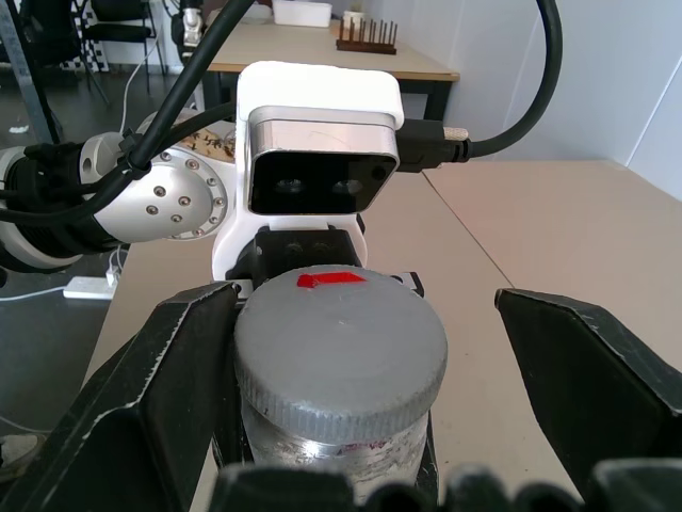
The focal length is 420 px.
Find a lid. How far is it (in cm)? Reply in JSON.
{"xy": [338, 342], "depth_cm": 8.7}
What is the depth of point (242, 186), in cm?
14.1
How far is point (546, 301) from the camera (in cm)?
8.3
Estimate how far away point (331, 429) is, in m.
0.07
